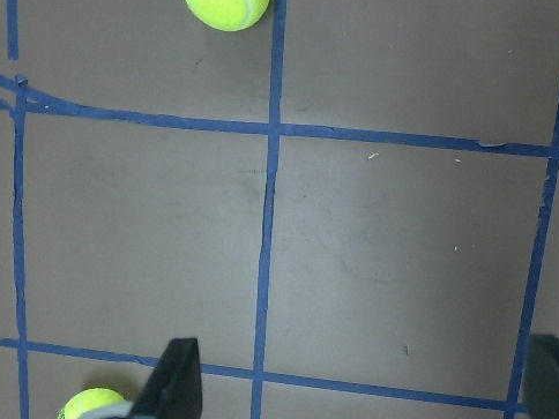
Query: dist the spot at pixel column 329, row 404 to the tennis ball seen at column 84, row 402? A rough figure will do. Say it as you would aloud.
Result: Two hundred twenty-six millimetres.
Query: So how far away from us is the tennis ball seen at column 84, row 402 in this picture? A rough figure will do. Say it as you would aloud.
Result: Five hundred ten millimetres.
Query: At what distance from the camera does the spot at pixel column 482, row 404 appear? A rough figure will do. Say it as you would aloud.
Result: Four hundred eighty-six millimetres.
